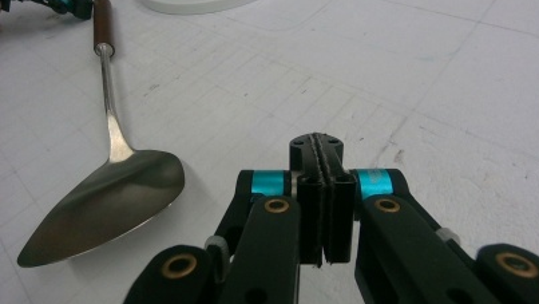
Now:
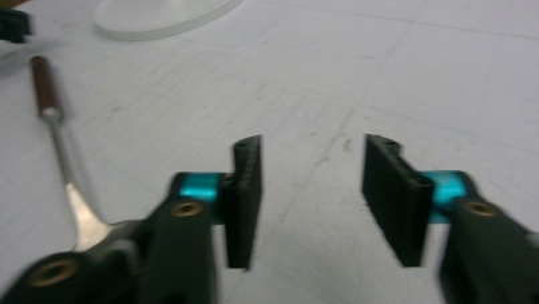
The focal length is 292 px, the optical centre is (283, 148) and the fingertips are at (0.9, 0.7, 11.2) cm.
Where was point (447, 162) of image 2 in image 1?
[512, 190]
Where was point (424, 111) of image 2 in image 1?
[488, 128]
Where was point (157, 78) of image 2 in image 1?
[197, 57]
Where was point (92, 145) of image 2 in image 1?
[128, 122]
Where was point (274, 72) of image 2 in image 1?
[322, 65]
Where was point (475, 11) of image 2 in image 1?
out of view
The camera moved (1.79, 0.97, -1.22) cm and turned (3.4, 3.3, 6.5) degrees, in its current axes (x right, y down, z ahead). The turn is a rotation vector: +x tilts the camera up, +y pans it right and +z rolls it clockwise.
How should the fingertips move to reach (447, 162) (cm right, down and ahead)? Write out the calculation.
Match in image 1: (512, 190)
Lens distortion: small
Corrected for the turn = (512, 190) rotated by (-3.4, -3.3, -6.5) degrees = (492, 181)
Parallax in x = 492 - 447 = 45 px
Pixels from centre = 492 - 283 = 209 px
Depth = (focal length * move right - pixels from centre * move ahead) / parallax = (292 * 1.79 - 209 * (-1.22)) / 45 = (522.68 - (-254.98)) / 45 = 777.66 / 45 = 17.3 cm
Right of the camera = (x - centre x) * depth / focal length = (447 - 283) * 17.3 / 292 = 9.7 cm
Down from the camera = (y - centre y) * depth / focal length = (162 - 148) * 17.3 / 292 = 0.8 cm
From the fingertips = (right, down, depth) - fingertips = (9.7, 0.8, 17.3) - (0.9, 0.7, 11.2) = (8.8, 0.1, 6.1) cm
Would the fingertips close on that exact spot? no
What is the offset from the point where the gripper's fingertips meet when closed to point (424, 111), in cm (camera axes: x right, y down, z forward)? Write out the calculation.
Match in image 1: (488, 128)
Lens distortion: small
Corrected for the turn = (488, 128) rotated by (-3.4, -3.3, -6.5) degrees = (461, 125)
Parallax in x = 461 - 424 = 37 px
Pixels from centre = 461 - 283 = 178 px
Depth = (focal length * move right - pixels from centre * move ahead) / parallax = (292 * 1.79 - 178 * (-1.22)) / 37 = (522.68 - (-217.16)) / 37 = 739.84 / 37 = 20.0 cm
Right of the camera = (x - centre x) * depth / focal length = (424 - 283) * 20.0 / 292 = 9.7 cm
Down from the camera = (y - centre y) * depth / focal length = (111 - 148) * 20.0 / 292 = -2.5 cm
From the fingertips = (right, down, depth) - fingertips = (9.7, -2.5, 20.0) - (0.9, 0.7, 11.2) = (8.8, -3.2, 8.8) cm
Would the fingertips close on that exact spot? no
